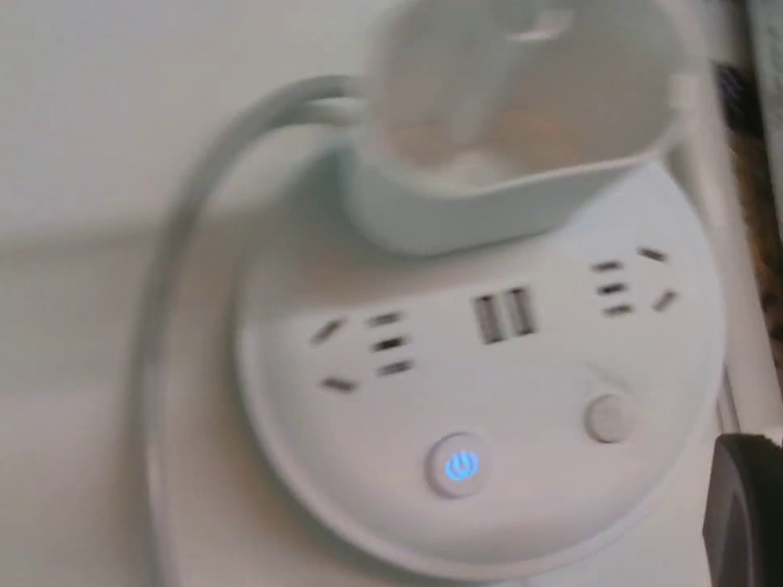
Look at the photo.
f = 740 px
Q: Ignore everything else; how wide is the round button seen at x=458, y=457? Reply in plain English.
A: It measures about 1.6 centimetres.
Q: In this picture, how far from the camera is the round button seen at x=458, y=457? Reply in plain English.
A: That's 18.8 centimetres.
